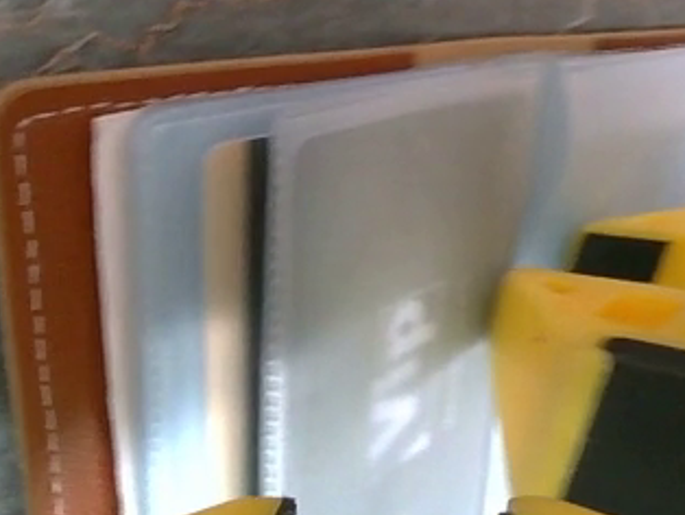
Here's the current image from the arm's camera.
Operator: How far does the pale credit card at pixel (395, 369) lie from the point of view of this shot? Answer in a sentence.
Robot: Seen from the camera, the pale credit card at pixel (395, 369) lies at a depth of 5.2 in.
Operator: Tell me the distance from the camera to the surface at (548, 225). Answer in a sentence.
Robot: The image puts the surface at (548, 225) at a depth of 5.8 in.
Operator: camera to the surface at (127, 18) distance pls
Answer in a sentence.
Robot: The surface at (127, 18) appears at a camera distance of 4.0 in.
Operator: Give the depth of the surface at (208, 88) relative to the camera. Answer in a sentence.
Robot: The estimated depth of the surface at (208, 88) from the camera is 4.1 in.
